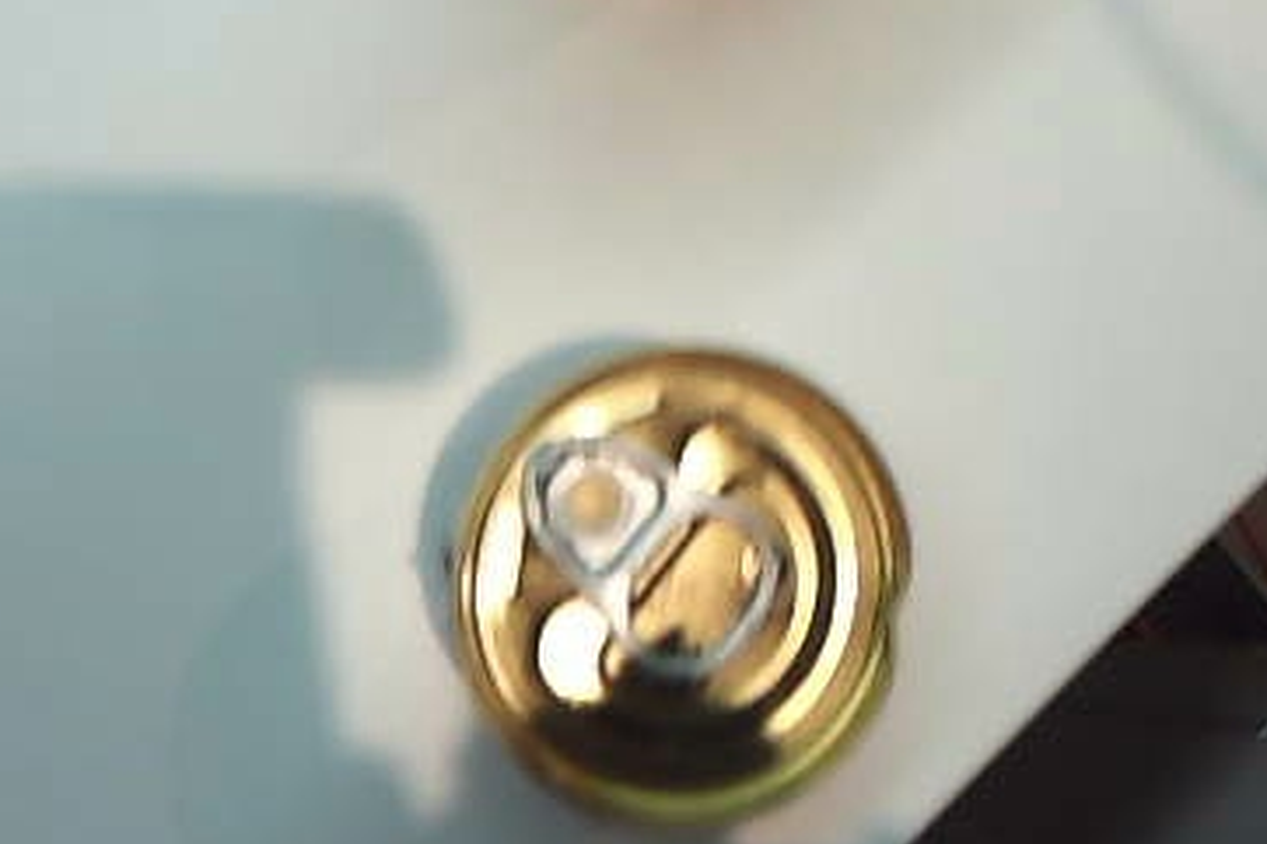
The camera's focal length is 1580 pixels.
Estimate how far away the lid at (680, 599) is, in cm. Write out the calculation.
Real size ≈ 5.3 cm
Endpoints: (680, 355), (680, 821)
Size in the image = 821 − 355 = 466 px
Depth = focal length × real size / size in the image = 1580 × 5.3 / 466 = 18.0 cm
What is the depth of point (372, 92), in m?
0.215
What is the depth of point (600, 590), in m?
0.181
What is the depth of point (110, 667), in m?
0.201
